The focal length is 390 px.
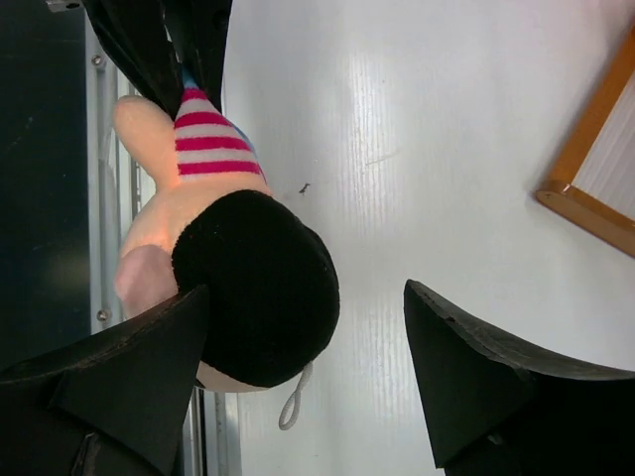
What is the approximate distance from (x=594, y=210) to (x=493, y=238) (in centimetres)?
8.1

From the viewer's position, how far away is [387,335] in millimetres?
354

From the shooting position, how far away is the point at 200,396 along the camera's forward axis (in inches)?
13.88

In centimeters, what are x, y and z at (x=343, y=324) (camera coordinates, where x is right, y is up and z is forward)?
(2.2, -7.6, 35.5)

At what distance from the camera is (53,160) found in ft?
1.197

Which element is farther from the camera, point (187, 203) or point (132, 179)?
point (132, 179)

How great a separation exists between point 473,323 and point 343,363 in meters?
0.269

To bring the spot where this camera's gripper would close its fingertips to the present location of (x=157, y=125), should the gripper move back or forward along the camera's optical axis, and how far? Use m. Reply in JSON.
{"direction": "forward", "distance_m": 0.030}

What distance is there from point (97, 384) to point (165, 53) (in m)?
0.145

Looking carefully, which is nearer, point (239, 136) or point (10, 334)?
point (239, 136)

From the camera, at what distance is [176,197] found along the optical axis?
6.73 inches

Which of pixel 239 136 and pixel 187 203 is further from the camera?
pixel 239 136

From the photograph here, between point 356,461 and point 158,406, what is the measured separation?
298mm

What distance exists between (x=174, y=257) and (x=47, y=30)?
1.196 feet

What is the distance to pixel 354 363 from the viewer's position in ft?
1.155

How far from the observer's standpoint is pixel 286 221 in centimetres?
16.4

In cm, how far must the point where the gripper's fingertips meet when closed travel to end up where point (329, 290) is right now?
1.8

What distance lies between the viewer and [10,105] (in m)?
0.368

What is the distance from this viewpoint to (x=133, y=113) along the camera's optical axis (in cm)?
17.9

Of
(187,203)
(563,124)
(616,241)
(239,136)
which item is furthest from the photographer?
(563,124)

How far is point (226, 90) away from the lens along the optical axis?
37.2 centimetres

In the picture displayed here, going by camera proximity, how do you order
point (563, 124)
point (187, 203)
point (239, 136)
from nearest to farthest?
point (187, 203), point (239, 136), point (563, 124)

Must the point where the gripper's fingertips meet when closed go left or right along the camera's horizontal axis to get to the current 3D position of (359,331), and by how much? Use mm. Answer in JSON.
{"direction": "right", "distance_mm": 41}

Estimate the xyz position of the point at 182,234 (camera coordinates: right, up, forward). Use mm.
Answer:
(-56, 3, 159)

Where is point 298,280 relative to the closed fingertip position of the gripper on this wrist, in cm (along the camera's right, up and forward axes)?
(-0.4, 0.3, 1.2)

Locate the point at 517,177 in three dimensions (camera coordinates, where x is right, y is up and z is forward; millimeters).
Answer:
(185, 60, 365)

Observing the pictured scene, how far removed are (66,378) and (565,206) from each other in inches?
15.03
